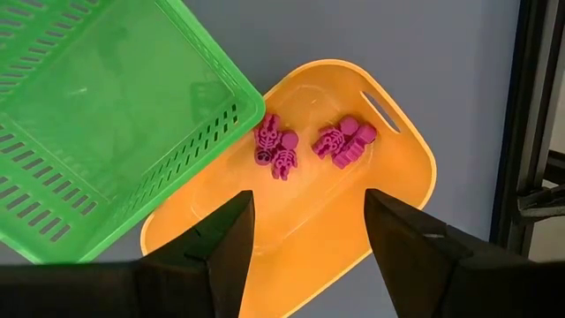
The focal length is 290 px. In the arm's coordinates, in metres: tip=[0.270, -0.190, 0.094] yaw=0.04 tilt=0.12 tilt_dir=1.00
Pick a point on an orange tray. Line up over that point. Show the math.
Orange tray: pixel (311, 246)
Going straight down, the gripper lands at: (287, 152)
Offset right in the picture ≈ 0.016 m
Offset up in the picture ≈ -0.065 m
Picture right, in the arm's axes = (cos(yaw), sin(yaw)) = (cos(0.04), sin(0.04)) = (0.999, 0.040)
Picture up, in the arm's axes = (-sin(yaw), cos(yaw)) = (-0.040, 0.999)
Move = offset right * picture right + offset up * picture up = 0.016 * (0.999, 0.040) + (-0.065) * (-0.040, 0.999) = (0.019, -0.064) m
New position = tip + move = (0.270, -0.190) + (0.019, -0.064) = (0.289, -0.254) m
Distance to move = sqrt(0.019^2 + (-0.064)^2) = 0.067 m
Already lined up (within 0.02 m)? 0.067 >= 0.02, so no
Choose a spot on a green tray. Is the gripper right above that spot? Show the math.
Green tray: pixel (130, 101)
Going straight down, the gripper lands at: (287, 152)
Offset right in the picture ≈ -0.102 m
Offset up in the picture ≈ 0.033 m
Picture right, in the arm's axes = (cos(yaw), sin(yaw)) = (cos(0.04), sin(0.04)) = (0.999, 0.040)
Picture up, in the arm's axes = (-sin(yaw), cos(yaw)) = (-0.040, 0.999)
Move = offset right * picture right + offset up * picture up = -0.102 * (0.999, 0.040) + 0.033 * (-0.040, 0.999) = (-0.103, 0.029) m
New position = tip + move = (0.270, -0.190) + (-0.103, 0.029) = (0.167, -0.161) m
Distance to move = sqrt((-0.103)^2 + 0.029^2) = 0.107 m
Lined up (within 0.02 m)? 0.107 >= 0.02, so no
